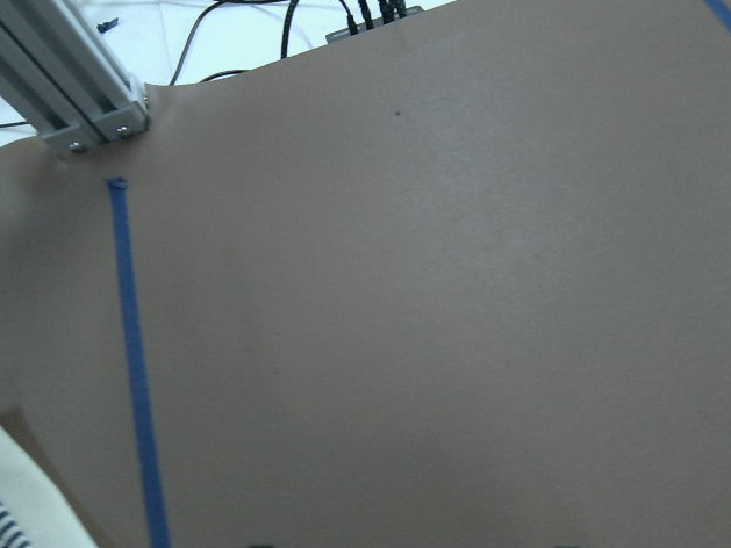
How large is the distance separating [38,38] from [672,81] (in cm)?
36.0

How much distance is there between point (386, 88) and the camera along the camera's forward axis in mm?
350

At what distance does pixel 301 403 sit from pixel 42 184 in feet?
0.776

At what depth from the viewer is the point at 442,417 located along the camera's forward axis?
25.9 centimetres

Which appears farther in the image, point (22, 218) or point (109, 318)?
point (22, 218)

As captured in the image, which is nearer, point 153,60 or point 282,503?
point 282,503

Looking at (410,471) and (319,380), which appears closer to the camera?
(410,471)

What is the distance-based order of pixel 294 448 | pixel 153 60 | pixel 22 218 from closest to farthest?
pixel 294 448
pixel 22 218
pixel 153 60

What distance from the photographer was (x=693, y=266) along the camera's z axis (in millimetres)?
272

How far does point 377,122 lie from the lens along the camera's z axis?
1.114 feet

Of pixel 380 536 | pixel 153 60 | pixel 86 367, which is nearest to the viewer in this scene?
pixel 380 536

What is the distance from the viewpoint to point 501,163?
0.314 m

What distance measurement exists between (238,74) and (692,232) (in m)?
0.298

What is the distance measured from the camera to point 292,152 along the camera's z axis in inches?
13.34

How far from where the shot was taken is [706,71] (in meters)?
0.320

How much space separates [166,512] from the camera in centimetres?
25.9

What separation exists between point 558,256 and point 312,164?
155 millimetres

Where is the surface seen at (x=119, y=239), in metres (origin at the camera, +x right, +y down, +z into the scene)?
(-0.151, -0.021, 0.330)

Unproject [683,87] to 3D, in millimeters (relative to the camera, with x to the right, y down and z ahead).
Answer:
(189, -111, 317)

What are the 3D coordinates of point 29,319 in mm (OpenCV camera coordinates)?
(-197, 27, 315)

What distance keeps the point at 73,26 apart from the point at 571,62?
0.951 ft

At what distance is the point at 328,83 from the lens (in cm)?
35.9

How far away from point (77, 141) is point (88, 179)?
25 mm
